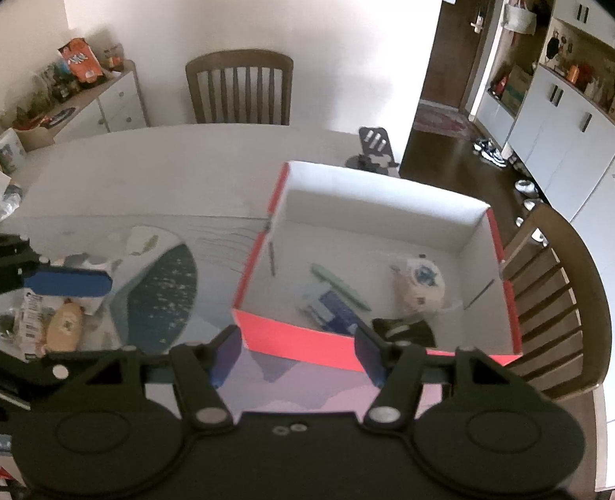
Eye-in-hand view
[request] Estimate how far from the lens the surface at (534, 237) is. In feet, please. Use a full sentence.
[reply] Seen from the camera, the surface at (534, 237) lies at a depth of 5.0 ft.
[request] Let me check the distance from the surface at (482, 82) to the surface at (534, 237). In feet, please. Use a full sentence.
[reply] The real-world distance between the surface at (482, 82) and the surface at (534, 237) is approximately 5.4 ft.
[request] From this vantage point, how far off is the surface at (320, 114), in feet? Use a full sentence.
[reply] Relative to the camera, the surface at (320, 114) sits at a depth of 4.1 ft.
